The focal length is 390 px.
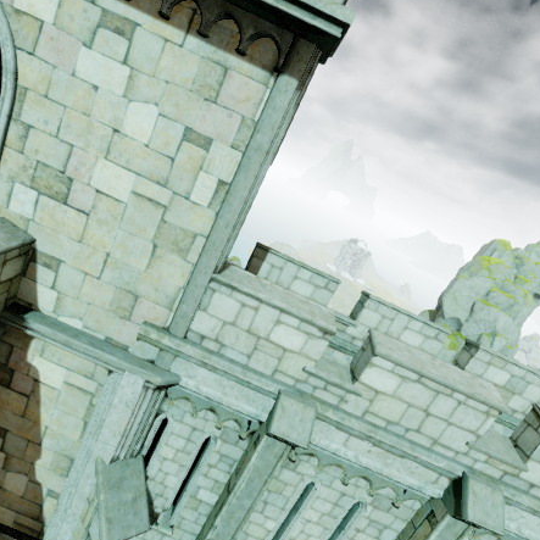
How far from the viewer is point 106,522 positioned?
20.8ft

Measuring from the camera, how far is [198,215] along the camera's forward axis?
19.2ft

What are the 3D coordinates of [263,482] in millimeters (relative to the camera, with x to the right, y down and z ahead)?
(-137, 3680, 6719)

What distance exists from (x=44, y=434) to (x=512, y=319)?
47.4 m

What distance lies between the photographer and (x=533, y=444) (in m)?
7.02

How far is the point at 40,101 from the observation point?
17.7 feet

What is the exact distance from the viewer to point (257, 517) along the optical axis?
300 inches

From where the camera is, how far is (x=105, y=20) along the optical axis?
5161mm

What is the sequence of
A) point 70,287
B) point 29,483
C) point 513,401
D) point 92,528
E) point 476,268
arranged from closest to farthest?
point 70,287 → point 92,528 → point 29,483 → point 513,401 → point 476,268

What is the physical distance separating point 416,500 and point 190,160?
23.8 feet

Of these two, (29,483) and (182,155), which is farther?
(29,483)

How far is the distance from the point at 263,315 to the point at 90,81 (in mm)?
4295

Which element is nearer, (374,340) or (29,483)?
(374,340)

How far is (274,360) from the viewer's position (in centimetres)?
650

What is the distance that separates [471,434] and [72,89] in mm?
8283

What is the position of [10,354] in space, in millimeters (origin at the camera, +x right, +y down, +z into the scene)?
(-4614, 1495, 6463)

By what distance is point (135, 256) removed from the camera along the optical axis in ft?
19.8

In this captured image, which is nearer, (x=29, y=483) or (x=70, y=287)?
(x=70, y=287)

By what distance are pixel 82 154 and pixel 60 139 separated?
378 mm

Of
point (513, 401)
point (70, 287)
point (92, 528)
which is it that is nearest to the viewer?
point (70, 287)

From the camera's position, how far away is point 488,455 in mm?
6909

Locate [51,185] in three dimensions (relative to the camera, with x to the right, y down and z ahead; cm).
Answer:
(-338, -129, 572)

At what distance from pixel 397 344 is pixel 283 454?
268 centimetres
